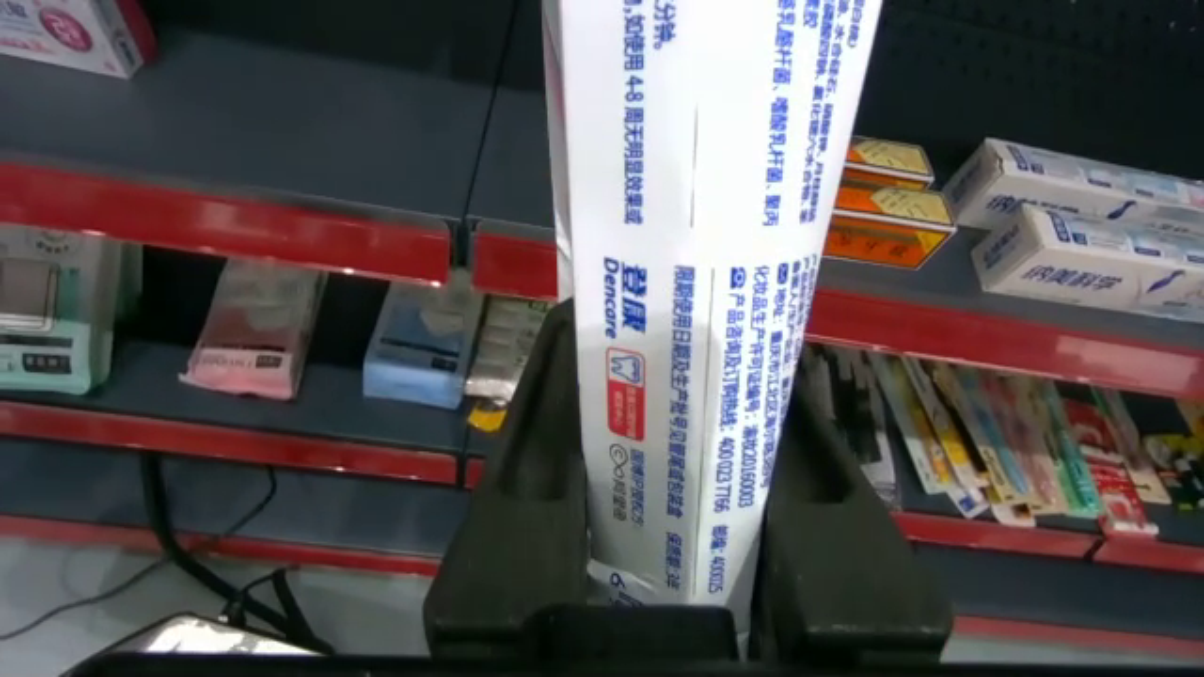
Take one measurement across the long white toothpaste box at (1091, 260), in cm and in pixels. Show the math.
True size ~ 6.3 cm
Endpoints: (1085, 305), (1097, 218)
Apparent size = sqrt((1097 - 1085)**2 + (305 - 218)**2) = 88 px
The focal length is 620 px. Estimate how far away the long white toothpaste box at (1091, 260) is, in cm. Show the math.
Depth = focal length * true size / apparent size = 620 * 6.3 / 88 = 44.4 cm
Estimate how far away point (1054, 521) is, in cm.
80.9
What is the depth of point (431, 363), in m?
0.752
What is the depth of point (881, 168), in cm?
42.3
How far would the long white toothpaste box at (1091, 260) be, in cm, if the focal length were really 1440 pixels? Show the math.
Depth = focal length * true size / apparent size = 1440 * 6.3 / 88 = 103.1 cm
